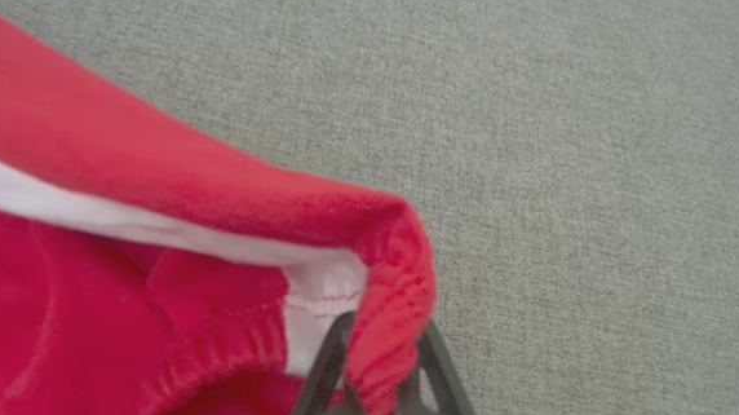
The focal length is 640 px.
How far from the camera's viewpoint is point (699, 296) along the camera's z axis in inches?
6.98

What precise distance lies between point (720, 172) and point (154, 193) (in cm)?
18.6

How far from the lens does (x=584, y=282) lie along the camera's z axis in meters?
0.17

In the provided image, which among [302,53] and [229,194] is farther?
[302,53]

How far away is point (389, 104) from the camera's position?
192 millimetres

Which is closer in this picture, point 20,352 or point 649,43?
point 20,352

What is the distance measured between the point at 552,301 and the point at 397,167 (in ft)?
0.18

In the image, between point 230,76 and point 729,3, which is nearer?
point 230,76

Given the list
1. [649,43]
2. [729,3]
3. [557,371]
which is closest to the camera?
[557,371]

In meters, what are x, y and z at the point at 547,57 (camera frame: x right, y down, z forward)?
(0.062, -0.053, 0.225)

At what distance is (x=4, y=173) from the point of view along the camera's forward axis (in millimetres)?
124

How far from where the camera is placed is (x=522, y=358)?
152mm

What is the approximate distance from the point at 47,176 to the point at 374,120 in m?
0.09

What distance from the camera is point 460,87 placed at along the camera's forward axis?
204mm

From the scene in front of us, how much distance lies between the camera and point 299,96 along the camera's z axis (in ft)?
0.61

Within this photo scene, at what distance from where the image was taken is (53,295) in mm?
120

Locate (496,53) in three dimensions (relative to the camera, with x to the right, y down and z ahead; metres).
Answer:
(0.043, -0.052, 0.220)

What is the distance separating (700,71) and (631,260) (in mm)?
113

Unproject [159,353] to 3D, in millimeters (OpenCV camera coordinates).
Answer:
(-40, 28, 120)

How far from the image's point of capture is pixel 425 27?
219 mm

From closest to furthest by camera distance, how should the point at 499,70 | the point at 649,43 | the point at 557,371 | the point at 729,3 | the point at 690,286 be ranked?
the point at 557,371 → the point at 690,286 → the point at 499,70 → the point at 649,43 → the point at 729,3

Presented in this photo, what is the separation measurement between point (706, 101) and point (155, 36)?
0.19 metres
